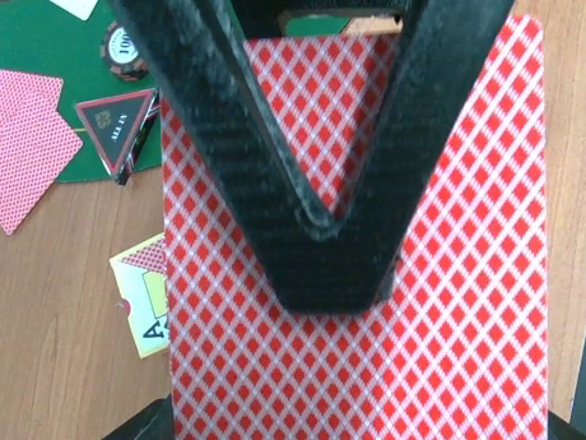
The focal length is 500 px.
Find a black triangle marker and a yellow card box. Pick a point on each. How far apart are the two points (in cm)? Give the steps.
Black triangle marker: at (119, 121), depth: about 32.0 cm
Yellow card box: at (139, 268), depth: about 29.8 cm
Offset across the image: about 9.7 cm
Depth offset = 32.0 - 29.8 = 2.2 cm
Total distance = sqrt(offset across the image^2 + depth offset^2) = sqrt(9.7^2 + 2.2^2) = 9.9 cm
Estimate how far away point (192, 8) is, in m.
0.06
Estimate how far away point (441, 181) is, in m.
0.08
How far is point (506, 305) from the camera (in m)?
0.07
